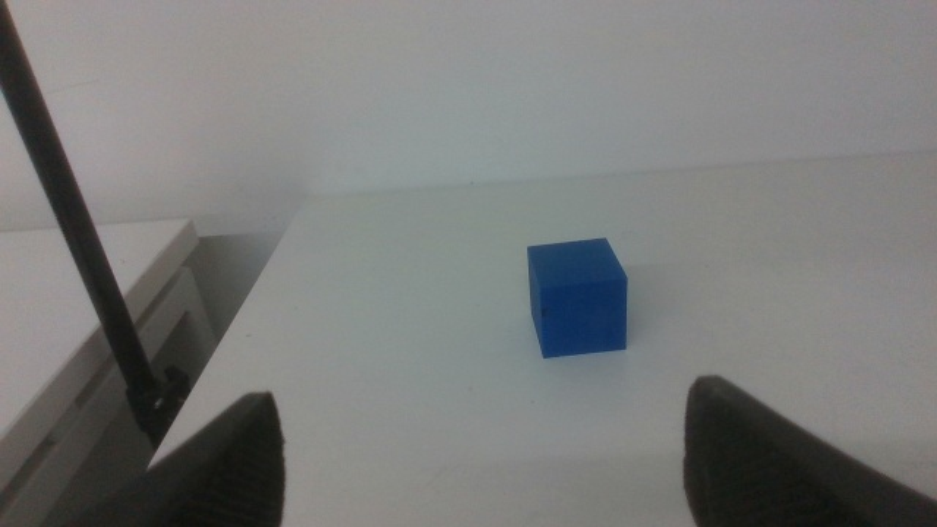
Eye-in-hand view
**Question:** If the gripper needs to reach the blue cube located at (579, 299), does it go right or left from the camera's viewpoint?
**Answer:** Right.

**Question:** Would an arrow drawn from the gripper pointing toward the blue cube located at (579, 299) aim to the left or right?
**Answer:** Right.

